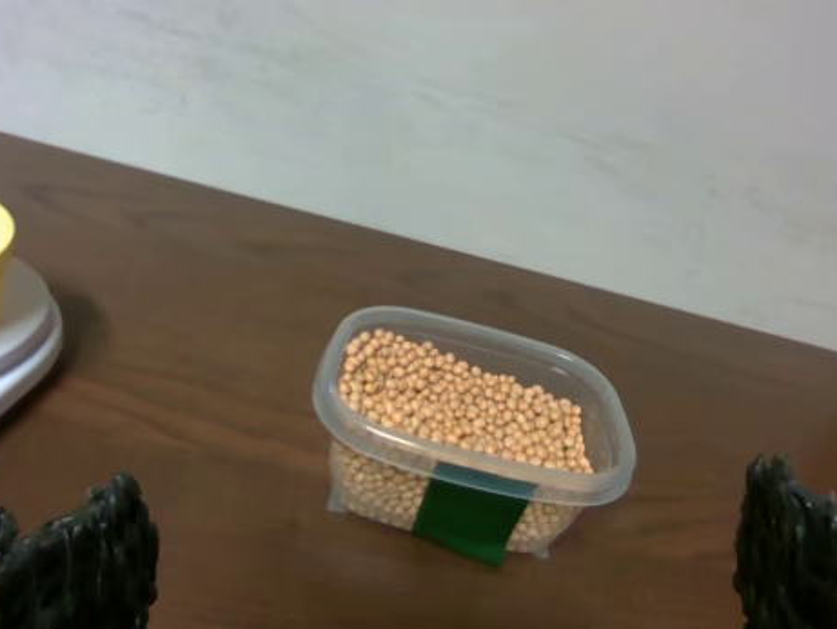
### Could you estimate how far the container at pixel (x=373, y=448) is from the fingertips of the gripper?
16 cm

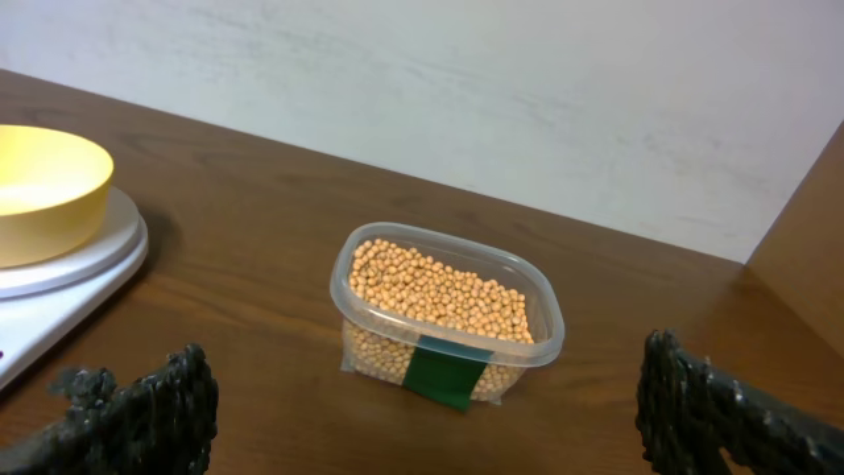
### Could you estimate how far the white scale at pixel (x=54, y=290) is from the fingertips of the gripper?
28 cm

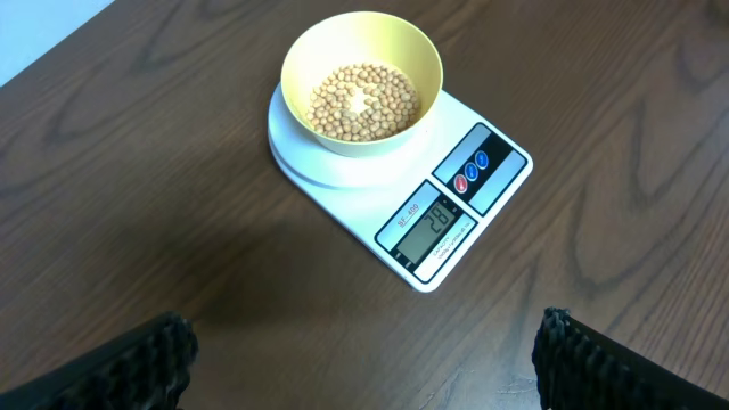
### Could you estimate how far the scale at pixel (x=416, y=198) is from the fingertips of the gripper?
21 cm

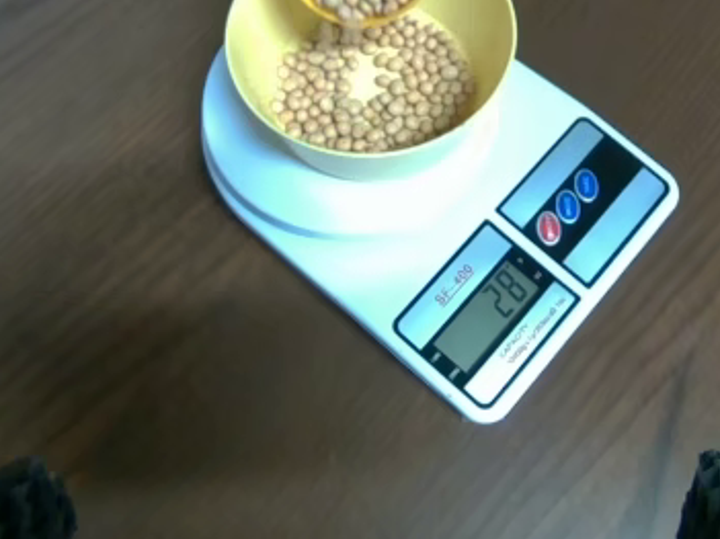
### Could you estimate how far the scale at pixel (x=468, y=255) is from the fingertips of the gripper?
21 cm

